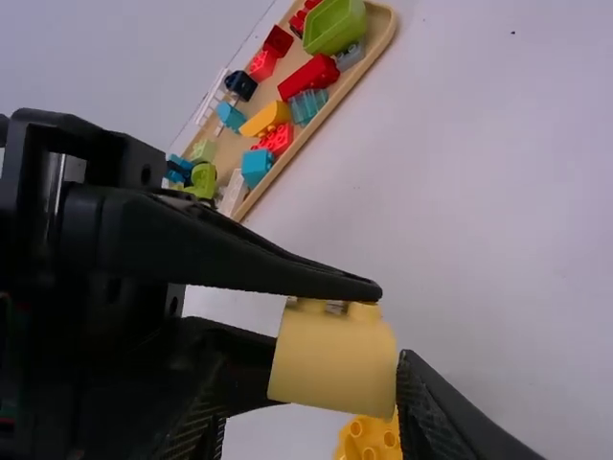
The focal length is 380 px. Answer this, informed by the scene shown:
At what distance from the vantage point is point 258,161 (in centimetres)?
41.2

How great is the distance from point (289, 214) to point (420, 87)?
6.56 inches

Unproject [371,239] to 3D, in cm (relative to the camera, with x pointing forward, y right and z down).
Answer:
(29.2, 4.9, 0.4)

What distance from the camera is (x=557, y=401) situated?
17.4 centimetres

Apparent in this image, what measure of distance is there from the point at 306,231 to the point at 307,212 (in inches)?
0.82

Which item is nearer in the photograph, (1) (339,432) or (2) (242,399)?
(2) (242,399)

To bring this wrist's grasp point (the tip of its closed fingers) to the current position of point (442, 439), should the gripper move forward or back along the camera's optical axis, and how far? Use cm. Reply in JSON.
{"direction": "back", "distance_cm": 3.3}

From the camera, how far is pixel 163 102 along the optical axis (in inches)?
27.60

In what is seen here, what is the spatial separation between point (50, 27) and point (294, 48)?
1.285ft

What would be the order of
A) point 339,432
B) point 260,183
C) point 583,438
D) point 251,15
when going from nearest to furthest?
point 583,438 < point 339,432 < point 260,183 < point 251,15

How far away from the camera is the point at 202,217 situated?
5.21 inches

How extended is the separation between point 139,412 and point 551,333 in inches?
7.43

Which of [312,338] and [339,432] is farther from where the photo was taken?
[339,432]

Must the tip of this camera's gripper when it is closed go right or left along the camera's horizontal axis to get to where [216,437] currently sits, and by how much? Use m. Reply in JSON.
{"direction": "left", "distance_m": 0.021}

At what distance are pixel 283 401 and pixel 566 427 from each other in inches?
5.91

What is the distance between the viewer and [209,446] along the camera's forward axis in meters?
0.081

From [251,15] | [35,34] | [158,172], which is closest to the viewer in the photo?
[158,172]

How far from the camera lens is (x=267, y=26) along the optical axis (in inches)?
25.31

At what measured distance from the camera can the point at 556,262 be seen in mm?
197

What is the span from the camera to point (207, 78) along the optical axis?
70.8 centimetres

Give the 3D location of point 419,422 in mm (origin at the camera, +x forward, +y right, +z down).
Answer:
(75, 22, 38)

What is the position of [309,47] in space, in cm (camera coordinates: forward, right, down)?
(39.0, 0.2, -19.5)

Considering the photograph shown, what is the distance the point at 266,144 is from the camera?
0.436 meters

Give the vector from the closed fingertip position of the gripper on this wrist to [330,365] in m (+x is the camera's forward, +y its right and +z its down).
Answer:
(0.000, 0.005, -0.002)

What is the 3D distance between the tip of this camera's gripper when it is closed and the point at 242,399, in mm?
22

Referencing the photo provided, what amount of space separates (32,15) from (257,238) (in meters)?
0.673

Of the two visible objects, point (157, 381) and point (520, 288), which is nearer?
point (157, 381)
